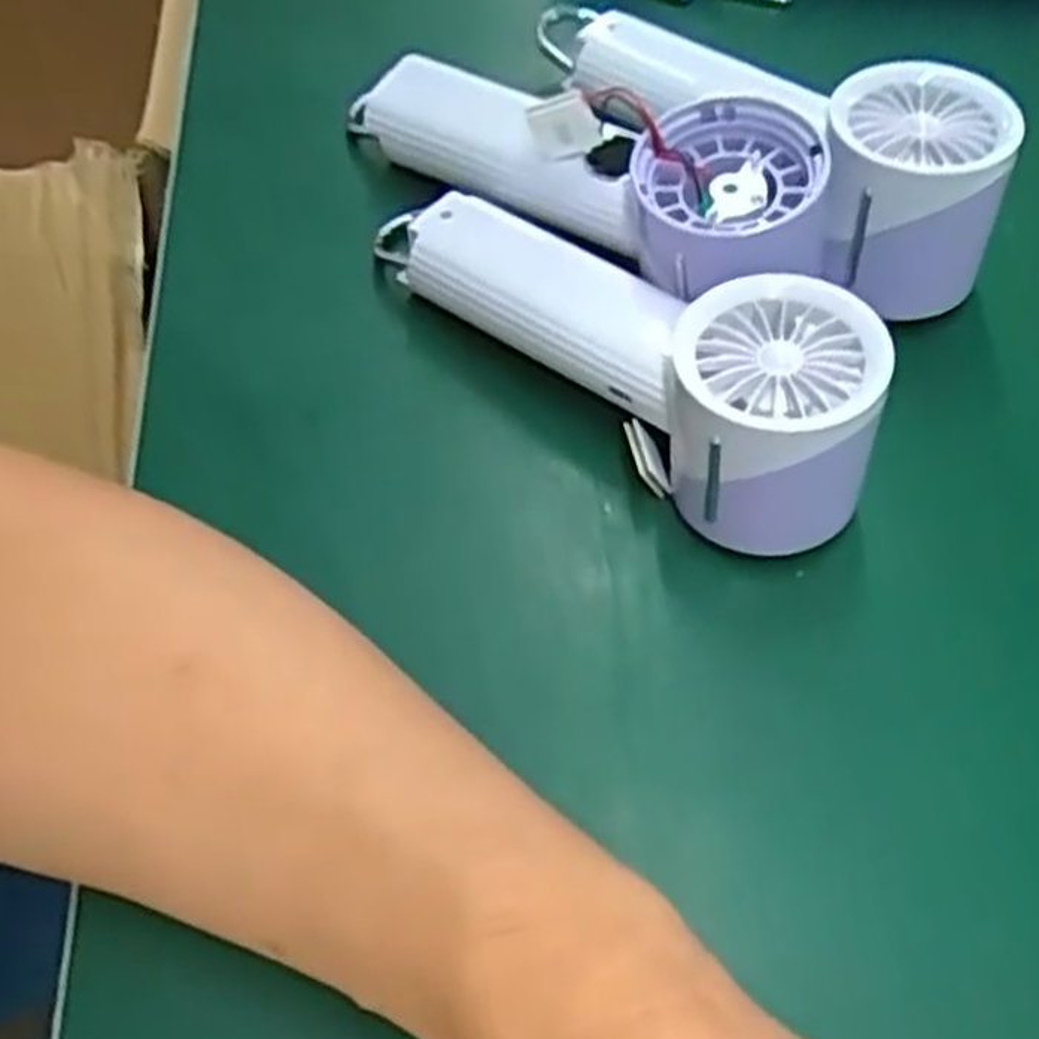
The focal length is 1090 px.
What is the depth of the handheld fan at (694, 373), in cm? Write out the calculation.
Edges: (374, 249), (894, 373)
Actual span ≈ 17.4 cm
Span in pixels = √((894 − 374)² + (373 − 249)²) = 535 px
Depth = focal length × actual span ÷ span in pixels = 1090 × 17.4 ÷ 535 = 35.5 cm
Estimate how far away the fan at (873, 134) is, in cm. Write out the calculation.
Edges: (593, 14), (969, 295)
Actual span ≈ 16.9 cm
Span in pixels = √((969 − 593)² + (295 − 14)²) = 469 px
Depth = focal length × actual span ÷ span in pixels = 1090 × 16.9 ÷ 469 = 39.3 cm
